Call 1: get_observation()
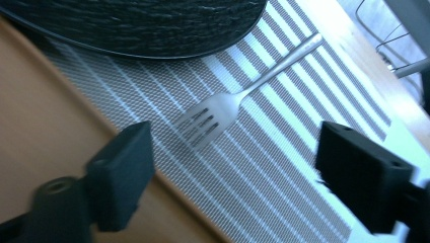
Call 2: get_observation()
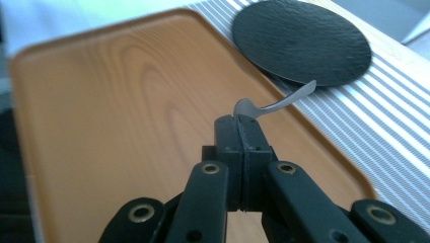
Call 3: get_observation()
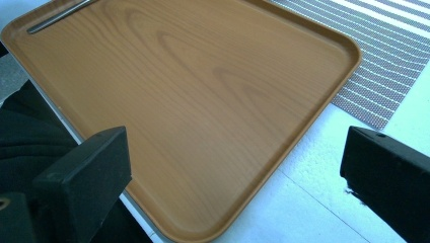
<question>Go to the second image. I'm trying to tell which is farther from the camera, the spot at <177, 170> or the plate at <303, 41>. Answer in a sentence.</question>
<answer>Of the spot at <177, 170> and the plate at <303, 41>, the one farther from the camera is the plate at <303, 41>.</answer>
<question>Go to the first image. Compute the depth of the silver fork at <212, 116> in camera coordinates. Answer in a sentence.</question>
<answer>The silver fork at <212, 116> lies at roughly 14.4 cm from the camera.</answer>
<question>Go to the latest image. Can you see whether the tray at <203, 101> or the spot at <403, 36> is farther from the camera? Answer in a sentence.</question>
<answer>Between the tray at <203, 101> and the spot at <403, 36>, the one lying at greater depth is the spot at <403, 36>.</answer>
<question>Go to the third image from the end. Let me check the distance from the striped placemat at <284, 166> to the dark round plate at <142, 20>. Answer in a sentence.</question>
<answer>The segment joining the striped placemat at <284, 166> and the dark round plate at <142, 20> has a length of 13.5 cm.</answer>
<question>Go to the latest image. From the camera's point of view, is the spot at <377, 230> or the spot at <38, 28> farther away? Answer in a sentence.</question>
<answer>Comparing the spot at <38, 28> with the spot at <377, 230>, the object at greater depth is the spot at <38, 28>.</answer>
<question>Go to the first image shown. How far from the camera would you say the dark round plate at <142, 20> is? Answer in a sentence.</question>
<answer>The z-distance from the camera to the dark round plate at <142, 20> is 12.8 cm.</answer>
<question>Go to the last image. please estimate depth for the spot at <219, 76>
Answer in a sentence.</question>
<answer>The range from the camera to the spot at <219, 76> is 23.5 cm.</answer>
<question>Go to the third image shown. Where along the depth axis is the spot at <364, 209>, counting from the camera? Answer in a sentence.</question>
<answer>From the lens, the spot at <364, 209> is about 16.5 cm away.</answer>
